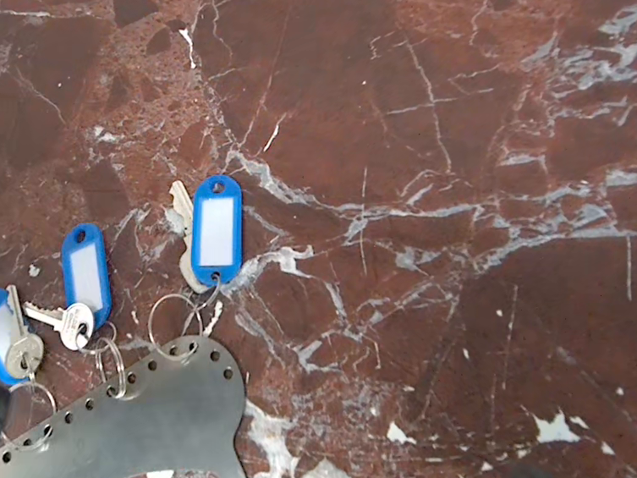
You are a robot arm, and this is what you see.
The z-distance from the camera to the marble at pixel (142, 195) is two hundred sixty-one millimetres.
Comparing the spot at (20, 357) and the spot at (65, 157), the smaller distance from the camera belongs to the spot at (20, 357).
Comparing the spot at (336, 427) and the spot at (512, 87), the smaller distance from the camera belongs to the spot at (336, 427).
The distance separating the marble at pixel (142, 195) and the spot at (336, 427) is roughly one hundred twenty-seven millimetres.
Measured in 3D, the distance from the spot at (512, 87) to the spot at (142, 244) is one hundred seventy-three millimetres.
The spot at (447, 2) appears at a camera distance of two hundred seventy-four millimetres.
